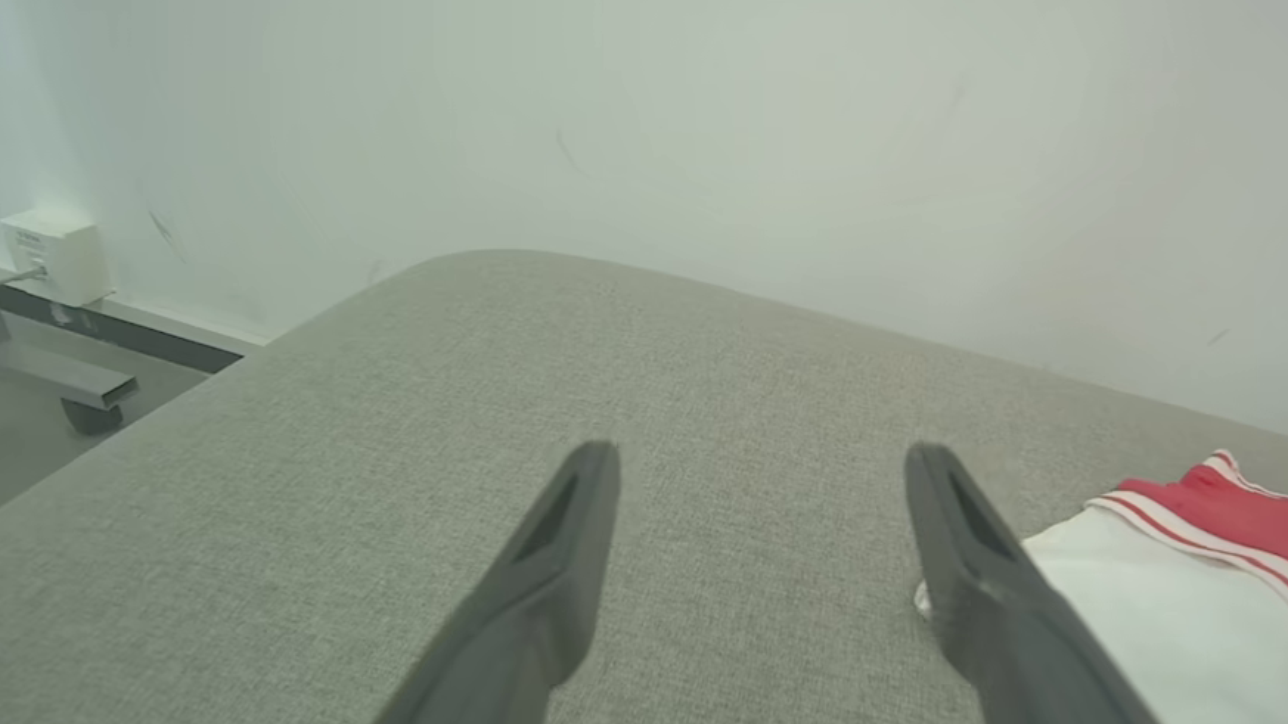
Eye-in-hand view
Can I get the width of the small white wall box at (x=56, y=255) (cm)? 10.4 cm.
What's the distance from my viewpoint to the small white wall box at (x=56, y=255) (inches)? 29.7 in.
